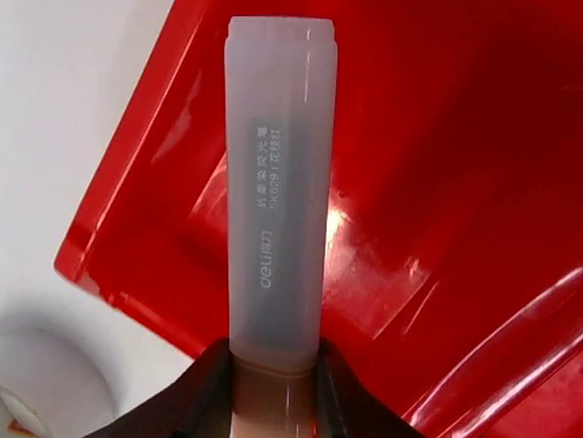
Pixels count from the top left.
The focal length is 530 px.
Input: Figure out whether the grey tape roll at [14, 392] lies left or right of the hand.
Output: Left
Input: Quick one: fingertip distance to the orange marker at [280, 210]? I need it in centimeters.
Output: 5.0cm
